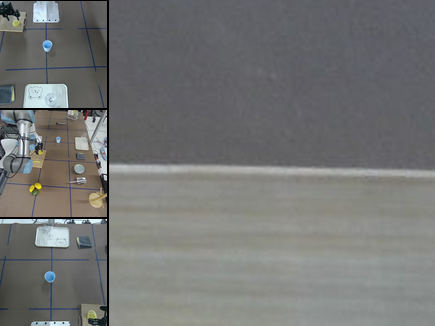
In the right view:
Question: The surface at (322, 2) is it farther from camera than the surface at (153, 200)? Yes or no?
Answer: yes

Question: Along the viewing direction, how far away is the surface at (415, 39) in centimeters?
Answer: ~20.4 cm

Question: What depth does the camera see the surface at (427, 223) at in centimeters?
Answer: ~16.7 cm

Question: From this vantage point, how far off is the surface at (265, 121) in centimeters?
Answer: ~20.0 cm

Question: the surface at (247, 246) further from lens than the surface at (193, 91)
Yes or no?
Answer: no

